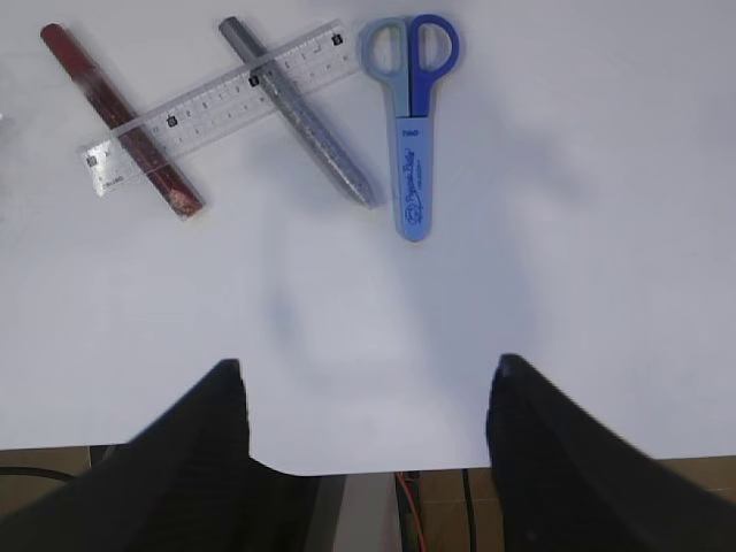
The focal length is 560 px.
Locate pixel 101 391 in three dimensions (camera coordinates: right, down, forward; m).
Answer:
(-0.158, 0.081, 0.335)

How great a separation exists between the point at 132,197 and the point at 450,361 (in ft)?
0.678

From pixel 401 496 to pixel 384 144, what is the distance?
88.0cm

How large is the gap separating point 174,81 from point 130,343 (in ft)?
0.505

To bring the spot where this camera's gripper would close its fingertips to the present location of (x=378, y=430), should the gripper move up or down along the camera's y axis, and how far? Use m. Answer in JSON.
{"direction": "down", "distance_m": 0.077}

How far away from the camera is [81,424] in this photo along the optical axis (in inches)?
13.25

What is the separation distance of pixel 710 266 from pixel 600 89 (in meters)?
0.116

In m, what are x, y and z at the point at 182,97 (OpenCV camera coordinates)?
(-0.103, -0.086, 0.309)

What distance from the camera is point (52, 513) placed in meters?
0.066

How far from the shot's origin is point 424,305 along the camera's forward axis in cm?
32.4

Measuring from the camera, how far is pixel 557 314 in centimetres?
32.1

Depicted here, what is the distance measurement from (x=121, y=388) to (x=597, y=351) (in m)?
0.276

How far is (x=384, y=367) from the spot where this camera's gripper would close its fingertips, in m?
0.210

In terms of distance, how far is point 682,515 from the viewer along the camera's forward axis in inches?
2.56

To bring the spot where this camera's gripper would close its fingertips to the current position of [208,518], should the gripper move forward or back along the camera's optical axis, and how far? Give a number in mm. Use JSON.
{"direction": "back", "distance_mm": 27}

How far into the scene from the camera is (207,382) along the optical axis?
10.3cm

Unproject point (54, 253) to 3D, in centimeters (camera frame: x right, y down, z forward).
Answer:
(-18.5, 0.0, 33.3)

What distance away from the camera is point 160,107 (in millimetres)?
310

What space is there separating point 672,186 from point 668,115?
0.039 meters

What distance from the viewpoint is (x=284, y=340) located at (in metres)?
0.329

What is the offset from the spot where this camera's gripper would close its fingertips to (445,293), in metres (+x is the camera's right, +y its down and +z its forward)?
(0.044, -0.003, 0.202)

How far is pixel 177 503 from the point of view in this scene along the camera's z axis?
8.0 centimetres
